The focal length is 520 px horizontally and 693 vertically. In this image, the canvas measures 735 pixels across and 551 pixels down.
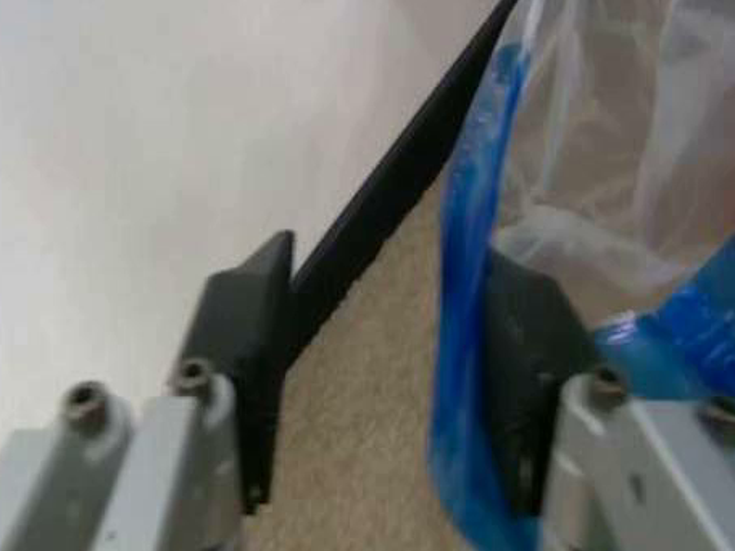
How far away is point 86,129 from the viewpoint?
0.319 m

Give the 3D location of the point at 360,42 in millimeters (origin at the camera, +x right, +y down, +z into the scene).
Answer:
(-6, -127, 382)

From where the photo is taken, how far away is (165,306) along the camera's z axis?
0.392 metres

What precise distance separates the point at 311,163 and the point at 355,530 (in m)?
0.206

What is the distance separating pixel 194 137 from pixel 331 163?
10.7cm

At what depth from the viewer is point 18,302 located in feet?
1.115

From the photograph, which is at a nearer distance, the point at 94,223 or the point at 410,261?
the point at 94,223

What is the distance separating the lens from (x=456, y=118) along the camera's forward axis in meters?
0.446

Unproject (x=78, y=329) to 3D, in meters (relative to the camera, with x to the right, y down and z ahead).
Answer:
(-0.210, 0.029, 0.367)

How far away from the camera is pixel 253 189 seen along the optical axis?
15.26 inches

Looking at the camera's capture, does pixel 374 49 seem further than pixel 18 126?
Yes

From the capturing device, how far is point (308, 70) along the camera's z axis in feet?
1.219

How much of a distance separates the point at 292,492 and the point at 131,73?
10.29 inches

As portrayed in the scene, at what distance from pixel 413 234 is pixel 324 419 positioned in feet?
0.452

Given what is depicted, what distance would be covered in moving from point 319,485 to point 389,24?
26.6 centimetres

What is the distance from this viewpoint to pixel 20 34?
284 millimetres

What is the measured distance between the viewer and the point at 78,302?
0.359 meters

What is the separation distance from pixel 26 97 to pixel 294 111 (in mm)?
170

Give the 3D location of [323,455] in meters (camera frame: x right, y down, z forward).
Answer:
(-0.036, 0.107, 0.416)

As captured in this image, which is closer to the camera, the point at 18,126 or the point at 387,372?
the point at 18,126

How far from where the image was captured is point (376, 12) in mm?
378
